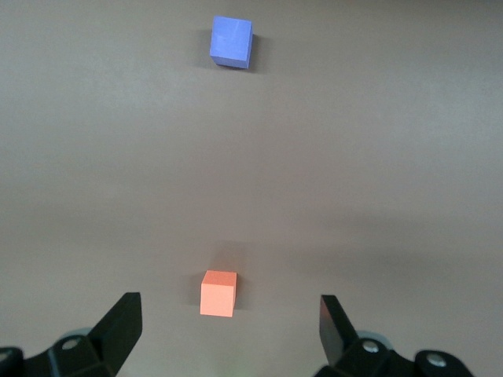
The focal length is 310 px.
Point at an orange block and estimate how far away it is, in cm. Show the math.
Pixel: (218, 283)
Endpoints: (216, 315), (219, 271)
Apparent span = √((219 - 216)² + (315 - 271)²) = 44 px
Actual span ≈ 8.1 cm
Depth = focal length × actual span / apparent span = 310 × 8.1 / 44 = 57.1 cm
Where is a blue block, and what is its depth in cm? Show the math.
Pixel: (233, 33)
Endpoints: (211, 39), (250, 44)
Apparent span = √((250 - 211)² + (44 - 39)²) = 39 px
Actual span ≈ 6.3 cm
Depth = focal length × actual span / apparent span = 310 × 6.3 / 39 = 50.1 cm
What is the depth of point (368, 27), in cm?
52.5
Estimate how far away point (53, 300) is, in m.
0.64
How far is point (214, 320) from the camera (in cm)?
63.6
